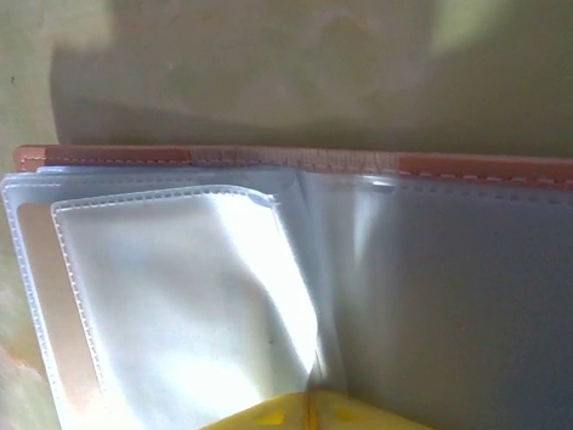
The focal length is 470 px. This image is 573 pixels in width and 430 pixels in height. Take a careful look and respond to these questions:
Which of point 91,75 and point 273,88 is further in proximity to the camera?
point 91,75

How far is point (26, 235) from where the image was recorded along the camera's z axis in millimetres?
105

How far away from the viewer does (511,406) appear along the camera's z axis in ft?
0.221

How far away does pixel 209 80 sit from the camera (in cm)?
9.1

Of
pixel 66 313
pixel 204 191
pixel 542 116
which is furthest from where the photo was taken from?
pixel 66 313

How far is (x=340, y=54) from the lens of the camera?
0.244 ft

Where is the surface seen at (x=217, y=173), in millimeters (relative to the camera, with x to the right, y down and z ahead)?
(-12, -7, 84)

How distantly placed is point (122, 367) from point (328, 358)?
0.050 m

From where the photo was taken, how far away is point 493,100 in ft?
0.208

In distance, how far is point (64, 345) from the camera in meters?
0.111

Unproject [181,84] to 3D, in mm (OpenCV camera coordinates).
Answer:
(-21, -26, 95)

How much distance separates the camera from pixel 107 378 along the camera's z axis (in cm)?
10.9

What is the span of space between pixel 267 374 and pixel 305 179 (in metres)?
0.038

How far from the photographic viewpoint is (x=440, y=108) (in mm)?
68

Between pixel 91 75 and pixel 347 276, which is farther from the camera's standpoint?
pixel 91 75

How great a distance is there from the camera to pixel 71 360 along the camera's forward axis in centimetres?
11.2

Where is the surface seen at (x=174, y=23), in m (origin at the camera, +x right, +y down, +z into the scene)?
(-0.021, -0.037, 0.092)

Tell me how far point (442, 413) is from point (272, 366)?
0.102 feet

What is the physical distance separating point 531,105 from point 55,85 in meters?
0.108

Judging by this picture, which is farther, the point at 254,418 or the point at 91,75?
the point at 91,75

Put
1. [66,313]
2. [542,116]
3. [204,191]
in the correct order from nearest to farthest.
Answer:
[542,116] → [204,191] → [66,313]

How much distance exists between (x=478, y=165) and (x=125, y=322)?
7.6 centimetres

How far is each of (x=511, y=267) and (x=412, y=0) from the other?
0.129ft
